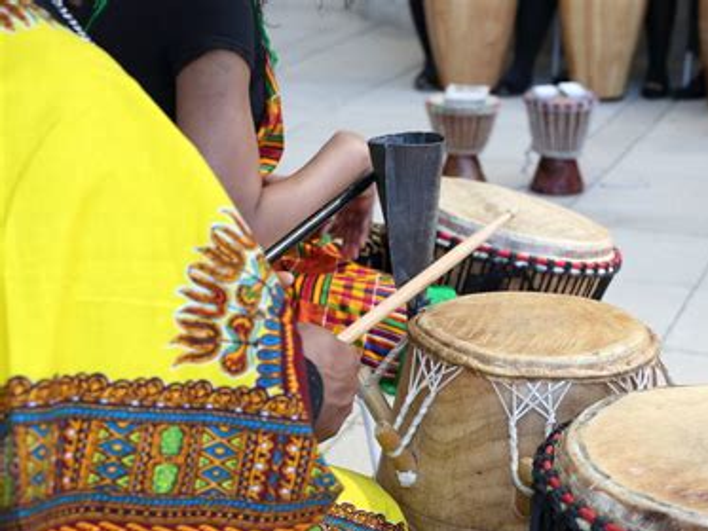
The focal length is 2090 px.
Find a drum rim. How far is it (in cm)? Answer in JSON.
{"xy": [536, 363], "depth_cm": 230.8}
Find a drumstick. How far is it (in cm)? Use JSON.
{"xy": [422, 279], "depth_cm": 221.4}
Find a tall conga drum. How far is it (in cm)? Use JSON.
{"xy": [496, 421], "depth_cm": 233.2}
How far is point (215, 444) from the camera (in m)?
1.833
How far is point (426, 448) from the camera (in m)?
2.387
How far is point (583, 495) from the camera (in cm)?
205.8
